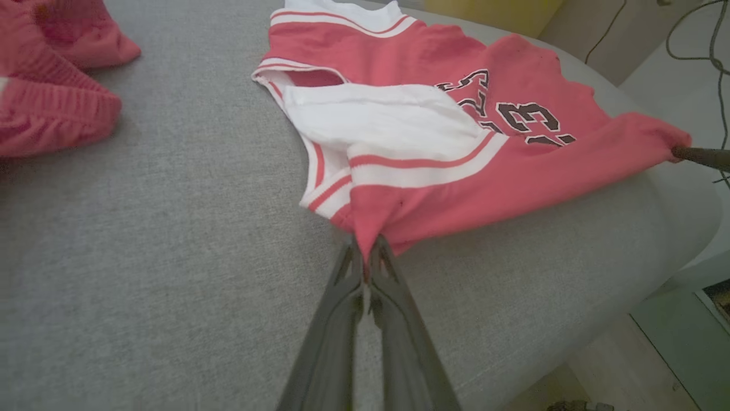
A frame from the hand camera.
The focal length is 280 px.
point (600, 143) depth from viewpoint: 0.263 metres.
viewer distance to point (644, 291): 0.252 metres.
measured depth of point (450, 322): 0.161 metres.
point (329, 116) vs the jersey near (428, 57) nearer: Point (329, 116).
